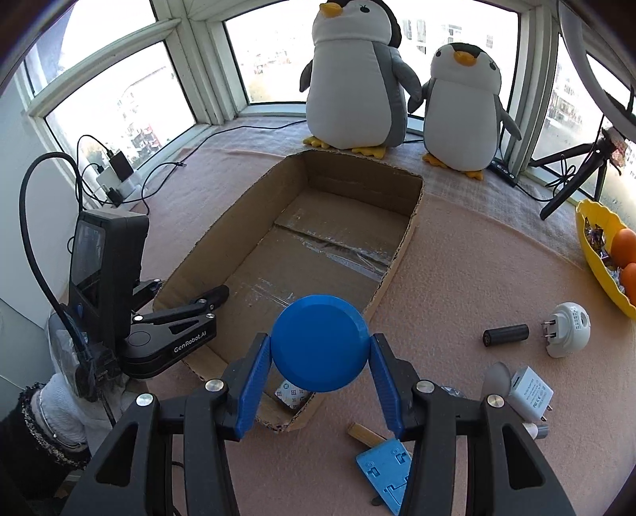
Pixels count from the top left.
For point (x=494, y=238) and point (x=238, y=103), whose distance to the camera is larger?
Answer: point (x=238, y=103)
What is the depth value of point (x=183, y=413), in cm? Number only.
Answer: 6.4
Depth to point (x=430, y=387), please. Measure in cm. Number only.
Answer: 7.3
What's the spatial distance between point (x=206, y=403) and point (x=183, y=413), in cm? Number only.
Answer: 1.1
Point (x=492, y=398) is how far from the camera, in cm? Number only.
Answer: 6.2
I need to know which of point (x=206, y=403) and point (x=365, y=138) is farther from the camera.
Answer: point (x=365, y=138)
